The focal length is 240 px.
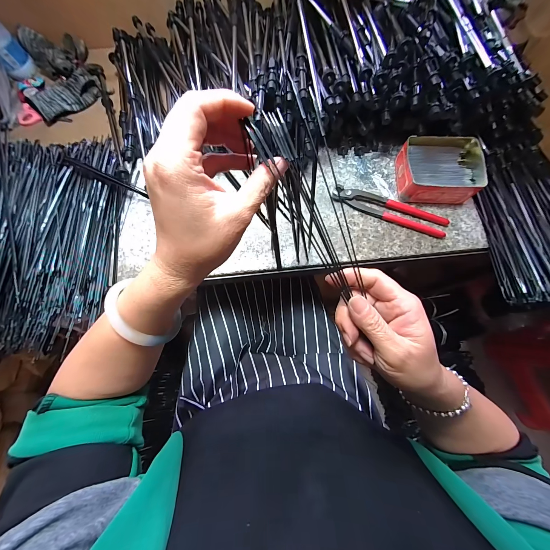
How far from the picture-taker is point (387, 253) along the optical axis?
39.3 centimetres

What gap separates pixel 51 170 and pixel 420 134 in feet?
2.023

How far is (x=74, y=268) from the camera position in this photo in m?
0.375

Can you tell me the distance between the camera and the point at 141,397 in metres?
0.252

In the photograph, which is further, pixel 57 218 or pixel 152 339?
pixel 57 218

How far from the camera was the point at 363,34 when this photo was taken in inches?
15.08

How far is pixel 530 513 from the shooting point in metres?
0.197

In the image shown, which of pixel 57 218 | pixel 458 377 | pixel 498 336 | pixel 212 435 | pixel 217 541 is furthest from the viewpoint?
pixel 498 336

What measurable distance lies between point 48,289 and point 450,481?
564mm

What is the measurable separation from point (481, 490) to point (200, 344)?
443 millimetres

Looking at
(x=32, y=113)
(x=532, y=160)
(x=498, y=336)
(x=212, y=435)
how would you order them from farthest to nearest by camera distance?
(x=498, y=336), (x=32, y=113), (x=532, y=160), (x=212, y=435)

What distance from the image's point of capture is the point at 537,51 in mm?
442

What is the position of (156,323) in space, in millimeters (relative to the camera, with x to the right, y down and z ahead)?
(-100, 41, 199)

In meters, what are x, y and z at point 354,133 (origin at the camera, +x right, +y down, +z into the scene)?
(0.143, -0.254, 0.422)

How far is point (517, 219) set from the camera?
391 mm

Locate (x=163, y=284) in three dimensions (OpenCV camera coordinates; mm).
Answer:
(-83, 7, 176)

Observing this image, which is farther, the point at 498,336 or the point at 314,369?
the point at 498,336

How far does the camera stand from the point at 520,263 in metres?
0.361

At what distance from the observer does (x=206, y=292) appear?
0.540 meters

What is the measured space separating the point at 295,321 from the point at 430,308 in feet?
2.408

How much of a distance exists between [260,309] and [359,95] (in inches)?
17.57

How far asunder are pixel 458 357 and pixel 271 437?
100.6 centimetres

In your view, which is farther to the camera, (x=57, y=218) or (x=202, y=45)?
(x=202, y=45)
